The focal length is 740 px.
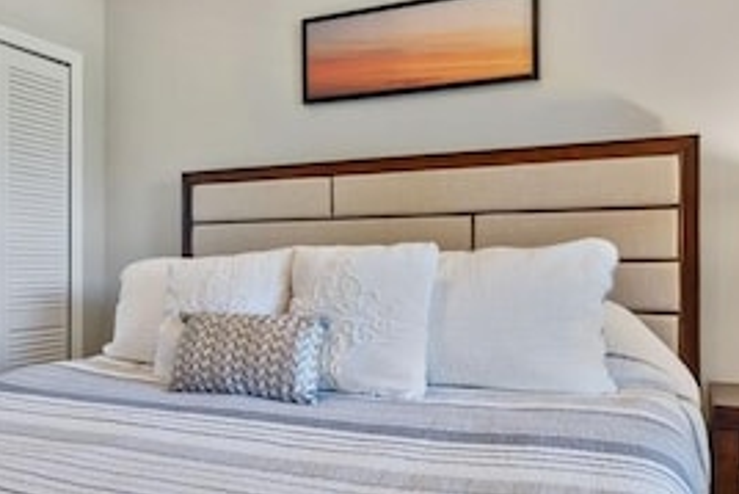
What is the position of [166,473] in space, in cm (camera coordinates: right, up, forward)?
(-34, -37, 121)

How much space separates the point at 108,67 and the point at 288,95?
0.97m

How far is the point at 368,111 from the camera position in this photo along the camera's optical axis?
9.31ft

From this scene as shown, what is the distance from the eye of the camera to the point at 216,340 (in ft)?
6.41

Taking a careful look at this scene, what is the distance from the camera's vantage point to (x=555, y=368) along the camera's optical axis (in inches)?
76.6

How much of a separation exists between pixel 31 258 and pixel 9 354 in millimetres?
399

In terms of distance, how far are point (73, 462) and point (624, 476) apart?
924 millimetres

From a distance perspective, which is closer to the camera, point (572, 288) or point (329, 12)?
point (572, 288)

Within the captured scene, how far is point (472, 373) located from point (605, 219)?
735mm

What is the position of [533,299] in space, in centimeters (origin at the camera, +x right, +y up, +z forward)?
(44, -14, 201)

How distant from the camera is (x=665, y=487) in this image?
1211mm

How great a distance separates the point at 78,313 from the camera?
3215mm

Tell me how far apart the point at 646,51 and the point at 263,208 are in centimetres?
147

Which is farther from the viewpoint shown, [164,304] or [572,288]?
[164,304]

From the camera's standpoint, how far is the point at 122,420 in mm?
1574

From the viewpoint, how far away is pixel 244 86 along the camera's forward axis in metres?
3.06

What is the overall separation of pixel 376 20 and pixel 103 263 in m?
1.65

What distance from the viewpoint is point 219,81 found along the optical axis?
122 inches

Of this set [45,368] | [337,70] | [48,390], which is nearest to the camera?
[48,390]

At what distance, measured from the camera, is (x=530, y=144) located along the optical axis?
2582 millimetres

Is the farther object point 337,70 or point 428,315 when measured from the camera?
point 337,70

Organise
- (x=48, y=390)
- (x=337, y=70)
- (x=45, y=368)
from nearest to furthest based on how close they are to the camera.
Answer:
(x=48, y=390) → (x=45, y=368) → (x=337, y=70)

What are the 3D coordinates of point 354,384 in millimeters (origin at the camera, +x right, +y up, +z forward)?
(-46, -362, 1938)
